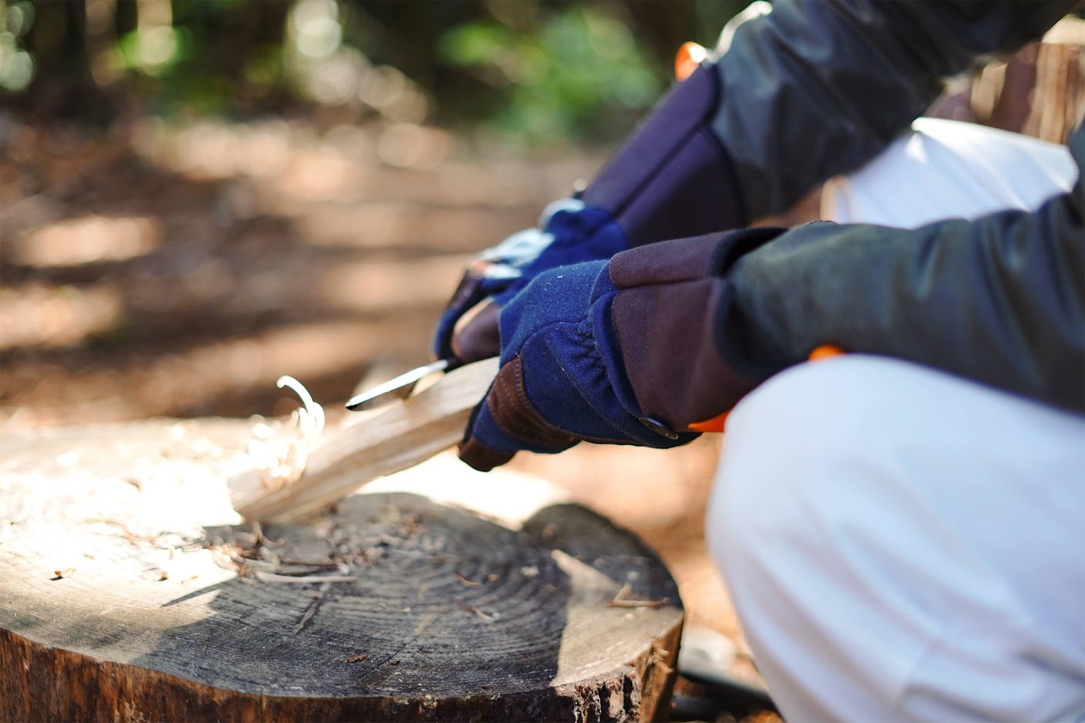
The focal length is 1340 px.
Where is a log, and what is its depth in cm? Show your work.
Pixel: (365, 447)
Endpoints: (239, 510), (497, 367)
Span in the image = √((497 − 239)² + (510 − 367)²) = 295 px
Real span ≈ 20.6 cm
Distance from the camera = focal length × real span / span in the image = 1340 × 20.6 / 295 = 93.6 cm
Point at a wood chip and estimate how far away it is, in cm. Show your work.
Pixel: (302, 578)
Endpoints: (256, 576), (357, 579)
Span in the image = √((357 − 256)² + (579 − 576)²) = 101 px
Real span ≈ 6.6 cm
Distance from the camera = focal length × real span / span in the image = 1340 × 6.6 / 101 = 87.6 cm
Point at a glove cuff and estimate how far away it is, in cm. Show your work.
Pixel: (679, 325)
Endpoints: (675, 429), (684, 240)
Span in the image = √((684 − 675)² + (429 − 240)²) = 189 px
Real span ≈ 10.2 cm
Distance from the camera = focal length × real span / span in the image = 1340 × 10.2 / 189 = 72.3 cm
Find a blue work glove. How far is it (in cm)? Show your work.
Pixel: (615, 352)
Endpoints: (459, 450), (778, 232)
Span in the image = √((778 − 459)² + (450 − 232)²) = 386 px
Real span ≈ 22.0 cm
Distance from the camera = focal length × real span / span in the image = 1340 × 22.0 / 386 = 76.4 cm
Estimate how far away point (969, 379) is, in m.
0.67
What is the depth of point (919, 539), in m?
0.65
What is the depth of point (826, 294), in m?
0.68
